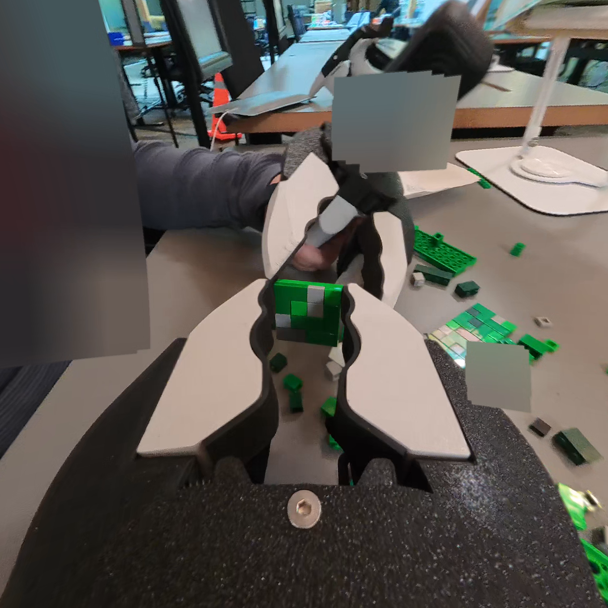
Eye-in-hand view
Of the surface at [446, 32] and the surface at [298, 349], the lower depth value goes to the surface at [446, 32].
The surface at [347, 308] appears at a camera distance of 114 mm.
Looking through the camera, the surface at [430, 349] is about 88 mm away.
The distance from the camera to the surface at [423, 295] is 250 mm.
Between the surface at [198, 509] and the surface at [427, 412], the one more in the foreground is the surface at [198, 509].
